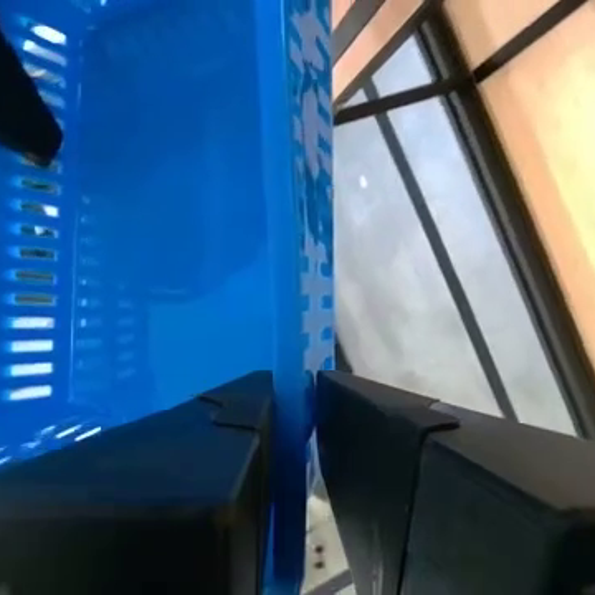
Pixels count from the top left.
Distance from the claw tips to the blue basket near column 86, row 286 is estimated at 10.8cm.
